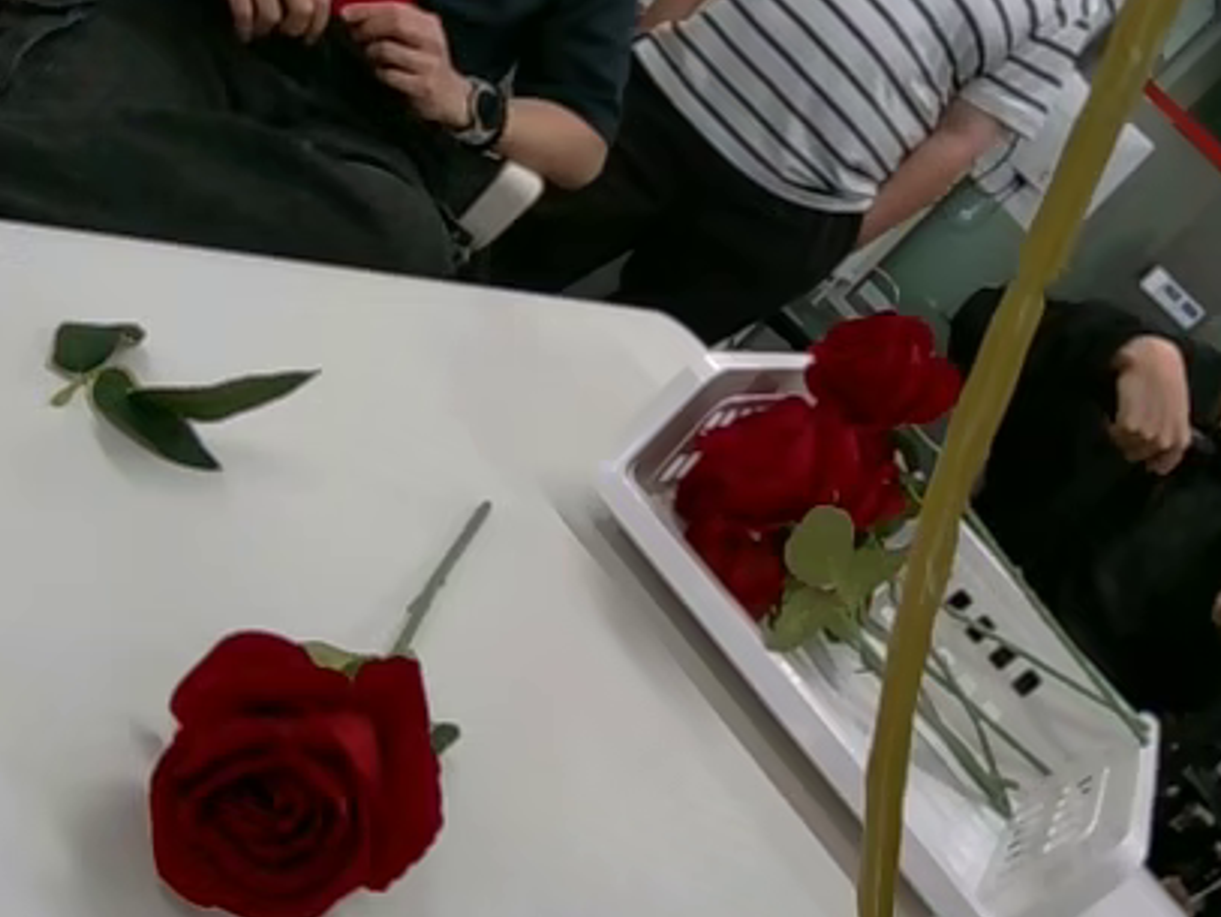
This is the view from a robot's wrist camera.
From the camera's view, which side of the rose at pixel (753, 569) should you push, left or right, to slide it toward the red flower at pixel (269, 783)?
right
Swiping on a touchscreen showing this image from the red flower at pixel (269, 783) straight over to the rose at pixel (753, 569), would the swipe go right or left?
right
